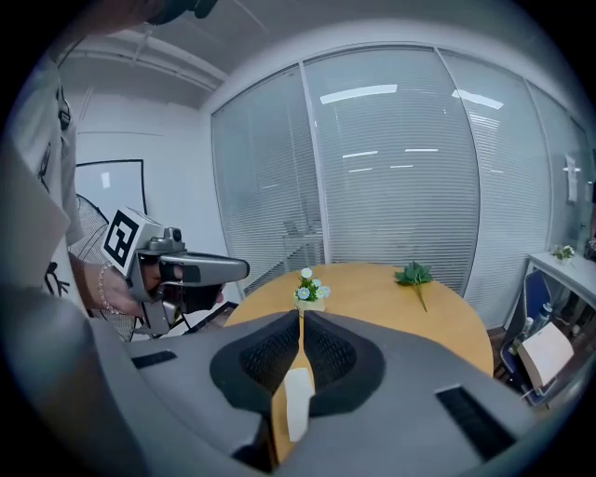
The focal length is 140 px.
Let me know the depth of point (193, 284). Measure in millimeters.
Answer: The camera is 132 mm from point (193, 284).
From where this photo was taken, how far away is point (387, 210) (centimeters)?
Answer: It's roughly 82.6 cm from the lens.
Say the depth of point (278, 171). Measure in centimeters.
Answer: 108.3 cm.
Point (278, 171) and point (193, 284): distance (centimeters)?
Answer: The distance is about 113.0 cm.
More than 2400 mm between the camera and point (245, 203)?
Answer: no
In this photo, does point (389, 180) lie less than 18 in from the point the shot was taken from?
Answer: no
